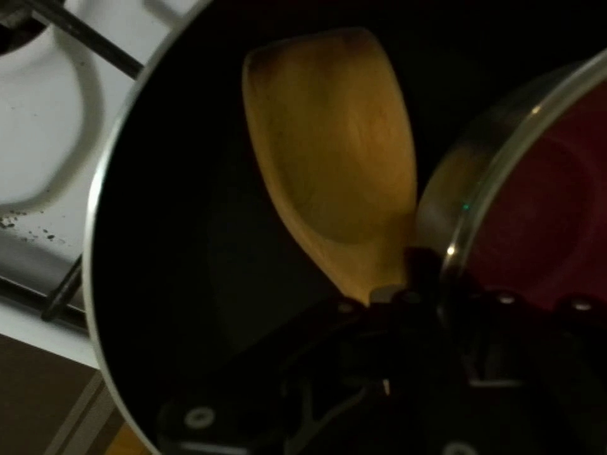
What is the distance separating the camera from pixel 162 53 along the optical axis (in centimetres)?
14.0

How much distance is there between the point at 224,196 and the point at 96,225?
0.239 feet

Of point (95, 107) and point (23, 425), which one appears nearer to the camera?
point (95, 107)

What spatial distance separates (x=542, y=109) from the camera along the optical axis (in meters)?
0.122

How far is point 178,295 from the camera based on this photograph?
20.7 cm

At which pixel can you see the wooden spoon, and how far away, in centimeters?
[338,139], 20.8 centimeters

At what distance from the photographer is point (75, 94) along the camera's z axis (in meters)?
0.223

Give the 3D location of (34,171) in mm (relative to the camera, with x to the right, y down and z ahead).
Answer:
(-125, -26, 228)

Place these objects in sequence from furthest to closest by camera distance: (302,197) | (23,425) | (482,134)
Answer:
(23,425) → (302,197) → (482,134)

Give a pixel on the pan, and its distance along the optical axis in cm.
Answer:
[186, 246], 20.8 cm

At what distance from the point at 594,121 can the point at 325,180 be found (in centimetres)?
12.0

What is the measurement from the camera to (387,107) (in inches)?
8.28

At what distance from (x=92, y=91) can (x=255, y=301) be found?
12.5 cm

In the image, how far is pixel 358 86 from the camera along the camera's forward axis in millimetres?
205

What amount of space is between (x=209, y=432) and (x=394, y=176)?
0.156 m

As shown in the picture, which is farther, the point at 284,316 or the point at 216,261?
the point at 284,316

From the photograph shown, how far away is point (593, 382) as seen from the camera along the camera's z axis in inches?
3.29

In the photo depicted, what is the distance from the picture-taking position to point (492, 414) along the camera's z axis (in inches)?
3.27

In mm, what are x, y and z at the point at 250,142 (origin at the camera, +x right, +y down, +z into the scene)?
(-23, -38, 207)
